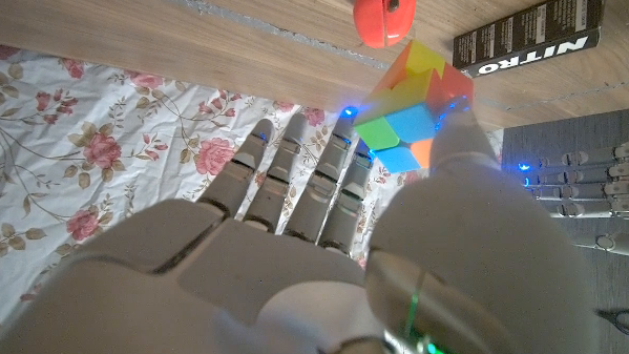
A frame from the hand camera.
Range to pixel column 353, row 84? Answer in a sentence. The estimated depth of pixel column 353, row 84 from the camera is 47.6 cm.
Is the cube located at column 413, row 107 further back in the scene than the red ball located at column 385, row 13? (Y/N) N.
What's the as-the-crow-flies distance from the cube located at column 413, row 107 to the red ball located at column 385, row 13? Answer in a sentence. From the cube located at column 413, row 107 to the red ball located at column 385, row 13 it is 15.2 cm.
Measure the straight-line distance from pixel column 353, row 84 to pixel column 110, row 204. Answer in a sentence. The actual distance between pixel column 353, row 84 and pixel column 110, row 204 is close to 51.3 cm.
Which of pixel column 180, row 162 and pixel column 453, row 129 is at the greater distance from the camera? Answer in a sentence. Of pixel column 180, row 162 and pixel column 453, row 129, the one sitting further away is pixel column 180, row 162.
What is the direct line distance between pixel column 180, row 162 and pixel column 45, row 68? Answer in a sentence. From pixel column 180, row 162 to pixel column 45, row 68 it is 24.5 cm.
